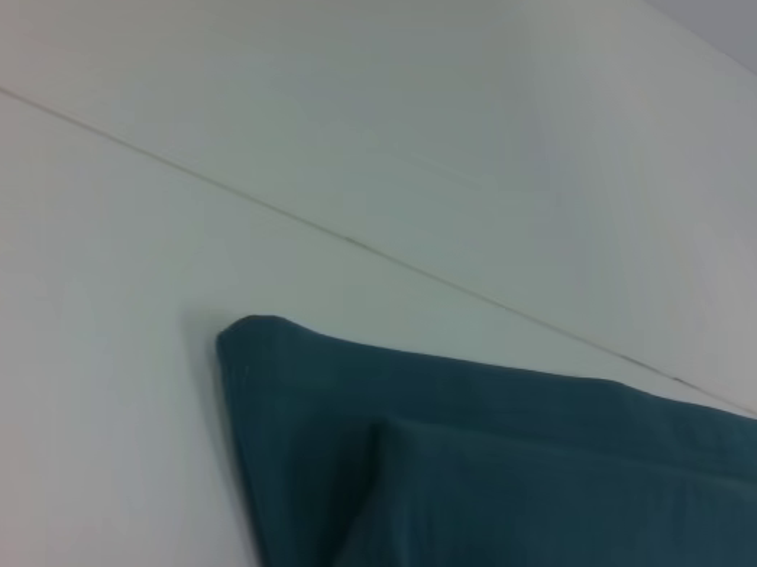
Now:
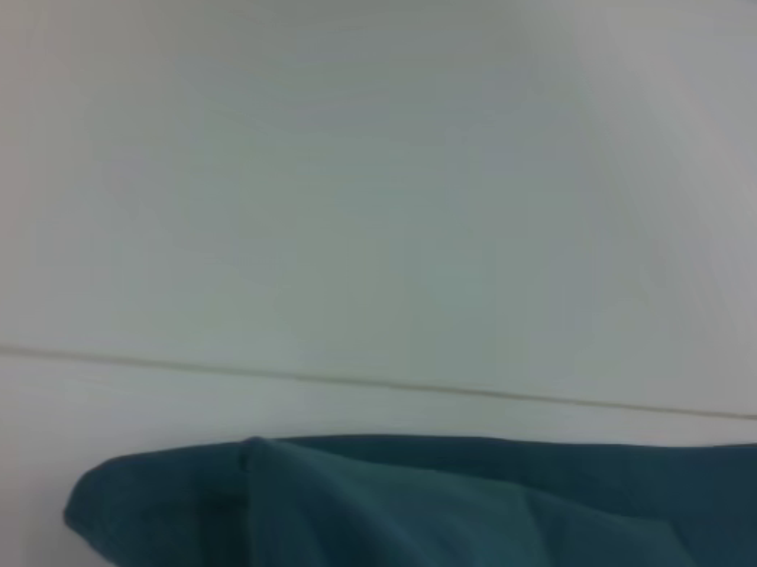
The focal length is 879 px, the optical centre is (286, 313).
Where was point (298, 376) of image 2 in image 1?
[128, 144]
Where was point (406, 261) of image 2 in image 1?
[292, 96]
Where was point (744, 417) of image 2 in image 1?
[607, 350]
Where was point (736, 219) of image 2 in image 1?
[643, 193]
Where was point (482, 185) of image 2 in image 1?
[397, 69]
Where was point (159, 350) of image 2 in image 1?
out of view
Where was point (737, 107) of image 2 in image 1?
[667, 111]
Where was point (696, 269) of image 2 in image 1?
[593, 217]
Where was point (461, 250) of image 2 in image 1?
[355, 110]
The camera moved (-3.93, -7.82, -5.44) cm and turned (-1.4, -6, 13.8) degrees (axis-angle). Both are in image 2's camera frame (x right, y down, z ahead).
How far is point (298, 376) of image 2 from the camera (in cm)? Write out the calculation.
Match in image 1: (128, 144)
Lens distortion: small
Corrected for the turn = (128, 144) rotated by (1.4, 6, -13.8) degrees = (183, 156)
Disparity in y = 156 - 376 = -220 px
Pixels from centre = 156 - 313 = -157 px
Depth = (focal length × move down - pixels from centre × move ahead) / disparity = (879 × (-7.82) - (-157) × (-5.44)) / (-220) = (-6873.78 - 854.08) / (-220) = -7727.86 / (-220) = 35.1 cm
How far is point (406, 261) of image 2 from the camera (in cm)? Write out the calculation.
Match in image 1: (292, 96)
Lens distortion: small
Corrected for the turn = (292, 96) rotated by (1.4, 6, -13.8) degrees = (329, 66)
Disparity in y = 66 - 261 = -195 px
Pixels from centre = 66 - 313 = -247 px
Depth = (focal length × move down - pixels from centre × move ahead) / disparity = (879 × (-7.82) - (-247) × (-5.44)) / (-195) = (-6873.78 - 1343.68) / (-195) = -8217.46 / (-195) = 42.1 cm
